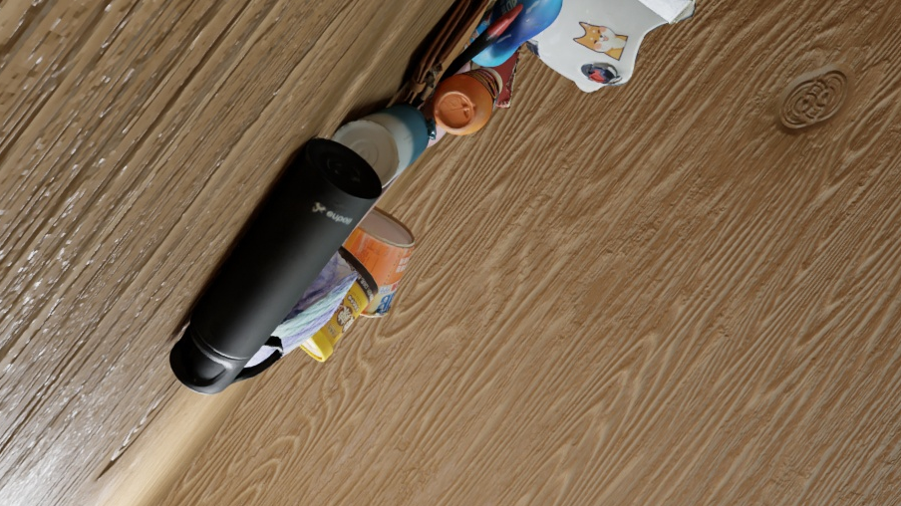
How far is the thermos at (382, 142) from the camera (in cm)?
88.2
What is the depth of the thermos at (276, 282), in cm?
75.0
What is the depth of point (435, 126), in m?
1.20
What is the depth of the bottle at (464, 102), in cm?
104.5
